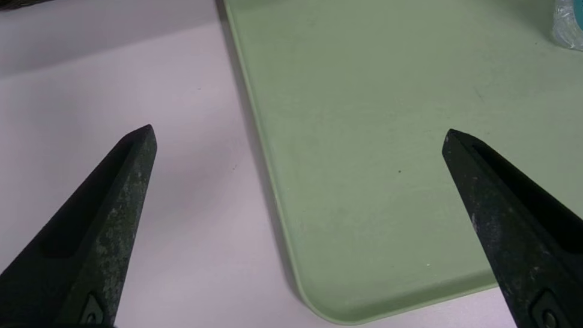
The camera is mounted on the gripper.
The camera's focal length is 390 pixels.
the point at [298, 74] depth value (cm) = 27
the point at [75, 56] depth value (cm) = 27
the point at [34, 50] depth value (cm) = 27
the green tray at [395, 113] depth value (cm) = 28
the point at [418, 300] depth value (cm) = 26
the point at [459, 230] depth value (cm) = 27
